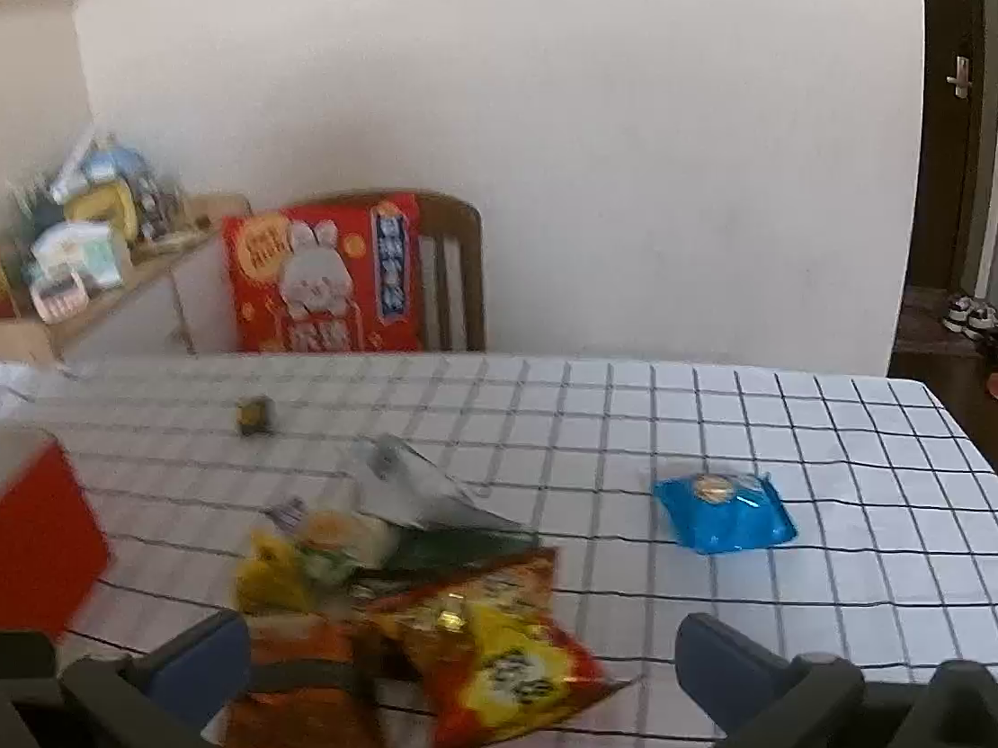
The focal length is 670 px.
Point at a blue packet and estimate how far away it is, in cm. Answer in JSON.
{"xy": [724, 512], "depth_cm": 41.6}
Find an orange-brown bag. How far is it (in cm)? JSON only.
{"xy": [301, 704], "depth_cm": 28.3}
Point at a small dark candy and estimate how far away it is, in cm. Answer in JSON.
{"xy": [253, 416], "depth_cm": 55.1}
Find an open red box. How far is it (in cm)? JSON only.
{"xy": [4, 551], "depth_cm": 33.1}
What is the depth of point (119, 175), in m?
1.018
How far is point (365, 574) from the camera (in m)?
0.396
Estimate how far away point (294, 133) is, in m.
1.106
